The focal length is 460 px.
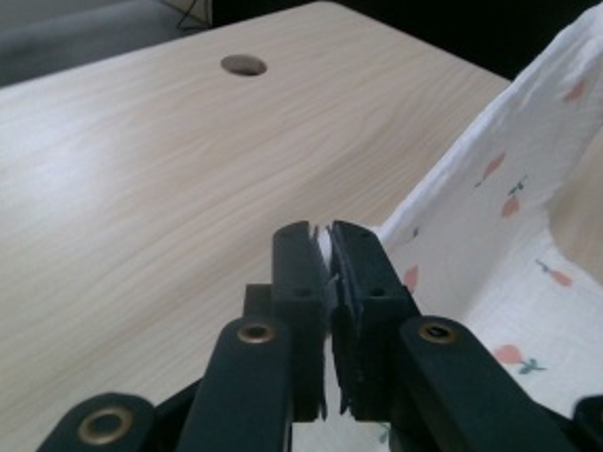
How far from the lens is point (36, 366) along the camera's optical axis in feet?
0.740

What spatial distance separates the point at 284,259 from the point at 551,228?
0.350 m

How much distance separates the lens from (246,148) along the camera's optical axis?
384 millimetres

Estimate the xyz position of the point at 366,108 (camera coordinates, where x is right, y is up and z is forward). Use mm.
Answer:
(65, 118, 462)

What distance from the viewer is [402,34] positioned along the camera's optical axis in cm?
60.8

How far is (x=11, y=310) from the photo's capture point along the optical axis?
0.245 m

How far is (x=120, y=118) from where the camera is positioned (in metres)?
0.384

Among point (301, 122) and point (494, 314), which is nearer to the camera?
point (494, 314)

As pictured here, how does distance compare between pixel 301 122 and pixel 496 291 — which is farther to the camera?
pixel 301 122

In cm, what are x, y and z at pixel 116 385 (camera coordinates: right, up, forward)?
(-9.4, -8.1, 22.6)

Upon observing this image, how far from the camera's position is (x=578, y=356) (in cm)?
28.8

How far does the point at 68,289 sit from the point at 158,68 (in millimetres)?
274

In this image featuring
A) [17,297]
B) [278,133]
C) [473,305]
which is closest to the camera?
[17,297]

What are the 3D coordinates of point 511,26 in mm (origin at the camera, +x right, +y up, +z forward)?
(381, 364, 851)

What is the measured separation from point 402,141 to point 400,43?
0.224 metres

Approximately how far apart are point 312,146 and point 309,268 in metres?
0.324

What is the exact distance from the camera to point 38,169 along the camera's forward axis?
0.326m

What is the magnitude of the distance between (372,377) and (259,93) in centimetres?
40.7

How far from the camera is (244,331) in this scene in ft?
0.229

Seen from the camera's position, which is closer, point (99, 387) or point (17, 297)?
point (99, 387)

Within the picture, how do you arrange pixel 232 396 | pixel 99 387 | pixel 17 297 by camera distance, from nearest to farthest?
pixel 232 396 → pixel 99 387 → pixel 17 297

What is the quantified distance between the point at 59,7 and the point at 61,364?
1563mm

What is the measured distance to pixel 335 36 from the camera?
0.572m
